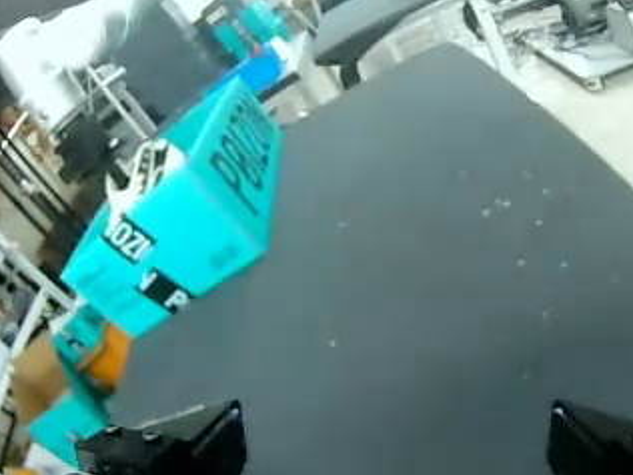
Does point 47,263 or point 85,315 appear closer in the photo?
point 85,315

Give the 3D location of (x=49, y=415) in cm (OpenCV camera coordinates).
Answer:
(-107.4, 64.6, 129.7)

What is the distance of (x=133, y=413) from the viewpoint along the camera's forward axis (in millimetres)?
486

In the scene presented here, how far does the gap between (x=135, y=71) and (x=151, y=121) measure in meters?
2.061

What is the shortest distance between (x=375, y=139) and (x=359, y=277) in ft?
0.876

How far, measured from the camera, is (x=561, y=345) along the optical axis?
23.2 cm

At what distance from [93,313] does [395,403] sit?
160.9 centimetres

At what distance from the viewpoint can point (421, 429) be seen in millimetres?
255

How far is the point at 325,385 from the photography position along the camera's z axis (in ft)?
1.093

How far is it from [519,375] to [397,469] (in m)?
0.102

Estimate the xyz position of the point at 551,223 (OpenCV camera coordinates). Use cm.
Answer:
(18.8, -1.3, 30.3)

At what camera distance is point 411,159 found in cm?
49.7

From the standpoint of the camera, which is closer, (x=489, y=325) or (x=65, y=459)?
(x=489, y=325)

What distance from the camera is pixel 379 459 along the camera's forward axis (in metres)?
0.257

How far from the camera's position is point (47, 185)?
313.4 centimetres

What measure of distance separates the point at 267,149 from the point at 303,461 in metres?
0.553

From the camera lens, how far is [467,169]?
419mm

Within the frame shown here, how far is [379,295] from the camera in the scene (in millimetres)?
368

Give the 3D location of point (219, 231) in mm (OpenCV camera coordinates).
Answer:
(-121, -8, 516)

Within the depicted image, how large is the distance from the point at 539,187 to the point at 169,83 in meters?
1.825

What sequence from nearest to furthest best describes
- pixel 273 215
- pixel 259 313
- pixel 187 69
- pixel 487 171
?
pixel 487 171
pixel 259 313
pixel 273 215
pixel 187 69

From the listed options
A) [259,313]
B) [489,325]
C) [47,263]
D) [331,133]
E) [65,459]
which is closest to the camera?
[489,325]

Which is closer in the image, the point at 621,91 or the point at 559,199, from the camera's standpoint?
the point at 559,199
